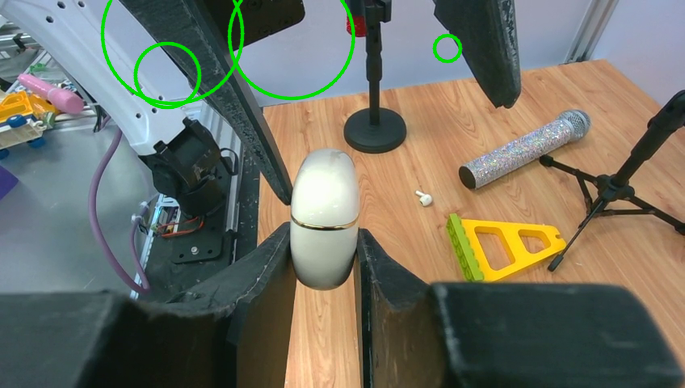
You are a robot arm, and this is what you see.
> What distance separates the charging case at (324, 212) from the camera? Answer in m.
0.102
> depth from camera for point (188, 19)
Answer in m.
0.098
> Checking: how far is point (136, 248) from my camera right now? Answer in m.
0.501
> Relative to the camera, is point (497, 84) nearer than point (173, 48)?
no
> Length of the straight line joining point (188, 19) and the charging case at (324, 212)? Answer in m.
0.067
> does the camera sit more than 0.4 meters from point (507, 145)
yes
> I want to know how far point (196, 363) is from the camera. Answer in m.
0.054
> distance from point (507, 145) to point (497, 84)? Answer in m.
0.436
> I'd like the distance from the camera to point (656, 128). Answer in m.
0.349
